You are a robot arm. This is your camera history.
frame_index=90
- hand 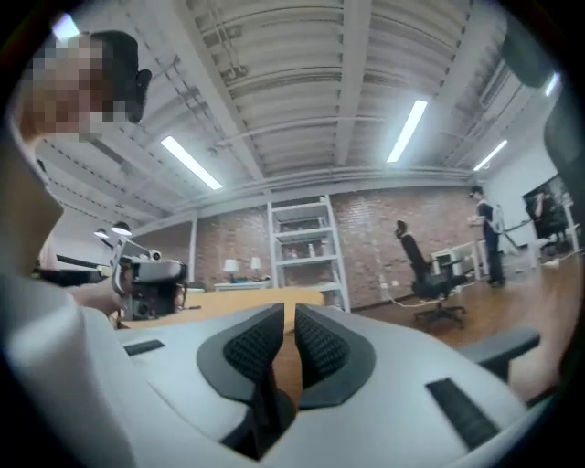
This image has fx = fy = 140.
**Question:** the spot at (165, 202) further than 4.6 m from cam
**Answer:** no

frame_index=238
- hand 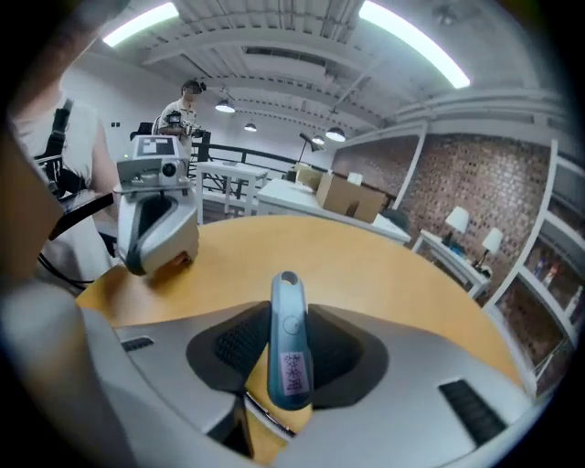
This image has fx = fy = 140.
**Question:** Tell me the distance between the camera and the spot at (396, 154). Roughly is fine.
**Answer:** 2.2 m

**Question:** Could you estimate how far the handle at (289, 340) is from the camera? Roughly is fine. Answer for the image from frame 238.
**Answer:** 0.1 m

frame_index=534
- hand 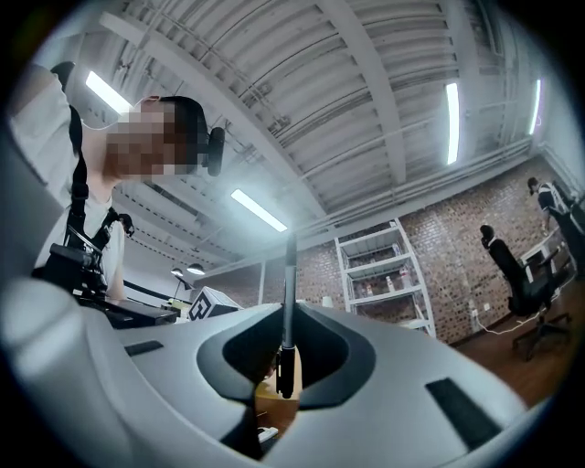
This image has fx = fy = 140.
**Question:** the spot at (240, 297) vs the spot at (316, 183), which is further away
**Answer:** the spot at (240, 297)

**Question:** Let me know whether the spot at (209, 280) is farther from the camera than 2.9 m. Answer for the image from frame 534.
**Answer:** yes

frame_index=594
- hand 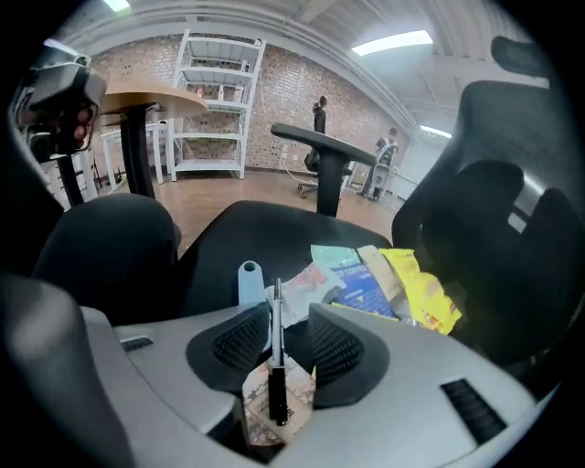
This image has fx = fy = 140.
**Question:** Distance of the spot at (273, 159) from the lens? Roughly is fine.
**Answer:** 2.3 m

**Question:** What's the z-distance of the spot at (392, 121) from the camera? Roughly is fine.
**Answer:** 2.7 m

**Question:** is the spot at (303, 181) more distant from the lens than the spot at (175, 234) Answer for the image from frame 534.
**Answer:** no

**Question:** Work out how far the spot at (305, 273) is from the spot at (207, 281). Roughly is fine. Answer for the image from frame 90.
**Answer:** 2.1 m

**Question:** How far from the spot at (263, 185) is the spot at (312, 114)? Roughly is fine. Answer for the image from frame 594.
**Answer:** 1.8 m

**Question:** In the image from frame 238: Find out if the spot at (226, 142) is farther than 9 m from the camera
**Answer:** no

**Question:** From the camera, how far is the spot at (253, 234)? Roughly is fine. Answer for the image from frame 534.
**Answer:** 3.2 m

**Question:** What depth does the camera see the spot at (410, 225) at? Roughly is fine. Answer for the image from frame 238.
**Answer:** 1.8 m

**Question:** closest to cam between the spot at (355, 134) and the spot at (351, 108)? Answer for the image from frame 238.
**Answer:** the spot at (351, 108)

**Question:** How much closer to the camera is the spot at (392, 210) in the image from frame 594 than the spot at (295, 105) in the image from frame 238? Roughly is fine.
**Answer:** 1.0 m

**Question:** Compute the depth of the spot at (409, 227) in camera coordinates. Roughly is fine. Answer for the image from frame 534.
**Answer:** 2.0 m

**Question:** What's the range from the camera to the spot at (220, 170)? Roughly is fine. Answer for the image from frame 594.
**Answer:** 2.0 m

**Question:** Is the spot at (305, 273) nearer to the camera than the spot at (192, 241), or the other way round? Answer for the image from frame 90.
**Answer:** the spot at (305, 273)

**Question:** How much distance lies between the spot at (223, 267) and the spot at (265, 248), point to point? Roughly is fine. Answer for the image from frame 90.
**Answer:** 1.0 m

